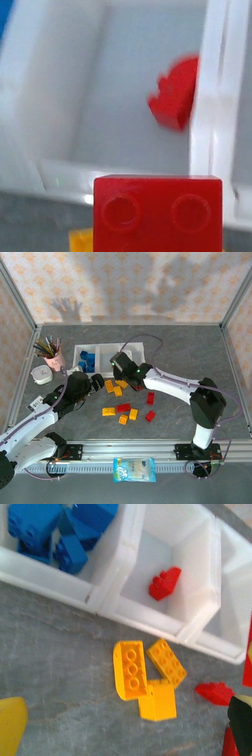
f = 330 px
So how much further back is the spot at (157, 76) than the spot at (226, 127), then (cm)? 10.8cm.
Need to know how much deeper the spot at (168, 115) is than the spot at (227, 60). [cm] 5.3cm.
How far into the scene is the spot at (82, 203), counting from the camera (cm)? 24.3cm.
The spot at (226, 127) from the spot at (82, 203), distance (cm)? 13.5cm.
